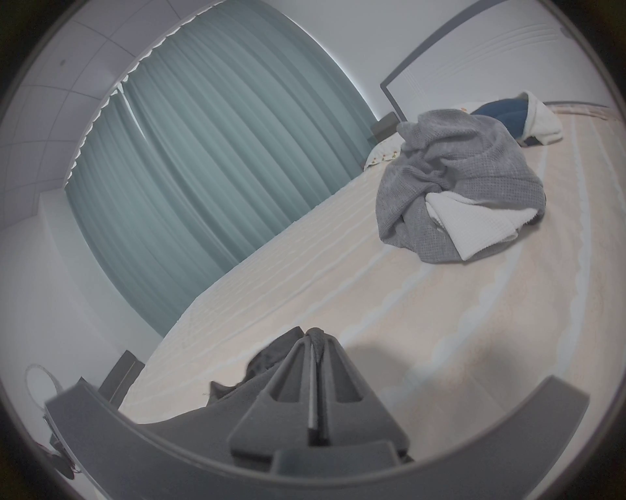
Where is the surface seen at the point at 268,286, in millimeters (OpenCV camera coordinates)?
(-112, 93, 415)

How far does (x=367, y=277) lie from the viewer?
218mm

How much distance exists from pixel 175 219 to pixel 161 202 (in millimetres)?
207

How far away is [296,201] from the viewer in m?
1.292

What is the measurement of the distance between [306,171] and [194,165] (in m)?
0.924

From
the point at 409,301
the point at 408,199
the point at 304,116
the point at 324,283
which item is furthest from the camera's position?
the point at 304,116

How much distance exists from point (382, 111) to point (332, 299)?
165.1cm

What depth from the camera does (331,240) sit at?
40.6 centimetres

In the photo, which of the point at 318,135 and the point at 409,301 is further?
the point at 318,135

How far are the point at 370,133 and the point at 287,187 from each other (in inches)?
34.79

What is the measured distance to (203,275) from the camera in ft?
4.567

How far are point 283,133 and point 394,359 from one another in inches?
56.47

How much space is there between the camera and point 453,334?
0.317 feet

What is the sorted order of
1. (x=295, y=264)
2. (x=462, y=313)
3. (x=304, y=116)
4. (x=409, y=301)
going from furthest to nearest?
(x=304, y=116)
(x=295, y=264)
(x=409, y=301)
(x=462, y=313)

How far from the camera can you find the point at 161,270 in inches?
52.59

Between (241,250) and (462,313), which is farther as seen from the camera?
(241,250)

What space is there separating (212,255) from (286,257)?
1.146 metres

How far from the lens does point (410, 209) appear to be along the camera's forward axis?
198 millimetres

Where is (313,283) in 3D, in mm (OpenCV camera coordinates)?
(1, 59, 294)

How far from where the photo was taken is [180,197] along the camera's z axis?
1.160 meters

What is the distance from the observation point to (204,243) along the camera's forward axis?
1305 millimetres

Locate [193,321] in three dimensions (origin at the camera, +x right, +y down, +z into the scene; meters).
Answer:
(-0.520, 0.314, 0.611)

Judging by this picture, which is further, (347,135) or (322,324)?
(347,135)
